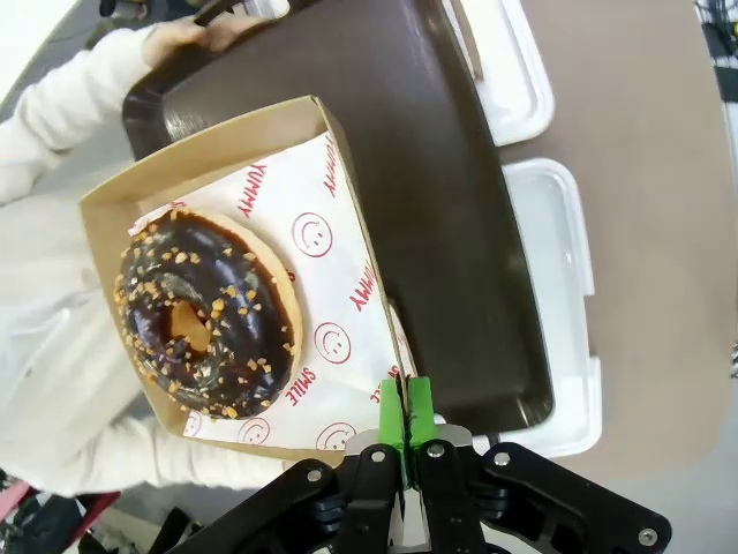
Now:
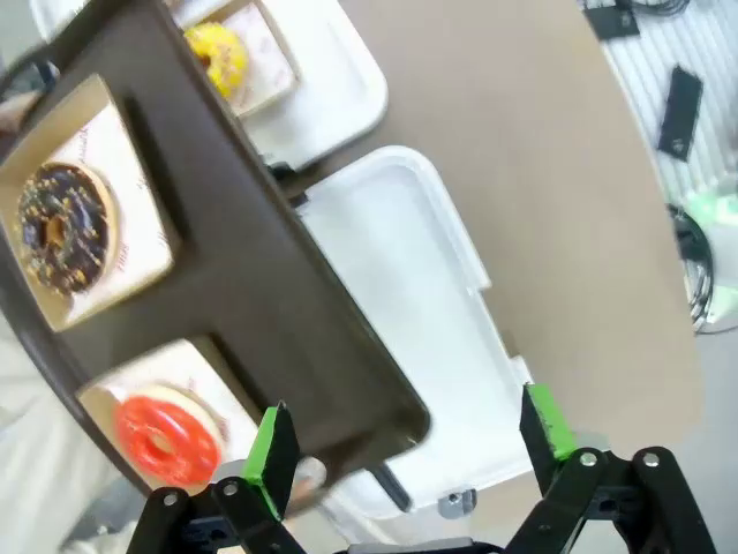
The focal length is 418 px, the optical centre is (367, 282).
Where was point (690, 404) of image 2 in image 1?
[712, 433]
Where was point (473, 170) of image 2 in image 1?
[605, 195]
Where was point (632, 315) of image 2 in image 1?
[691, 346]
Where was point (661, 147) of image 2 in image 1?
out of view
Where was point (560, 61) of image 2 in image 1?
[695, 123]
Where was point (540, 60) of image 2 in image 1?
[679, 118]
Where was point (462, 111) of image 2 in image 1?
[609, 144]
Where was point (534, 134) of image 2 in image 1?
[659, 178]
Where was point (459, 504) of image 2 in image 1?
hidden
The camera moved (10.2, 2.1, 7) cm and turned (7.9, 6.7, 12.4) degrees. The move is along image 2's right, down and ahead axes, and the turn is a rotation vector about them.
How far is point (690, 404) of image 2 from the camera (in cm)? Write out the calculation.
In image 1: (712, 433)
Lens distortion: too large to triangulate
Depth by eye ~ 48.3 cm
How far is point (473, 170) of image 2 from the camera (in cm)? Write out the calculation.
In image 1: (605, 195)
Lens distortion: too large to triangulate
Depth by eye ~ 42.1 cm
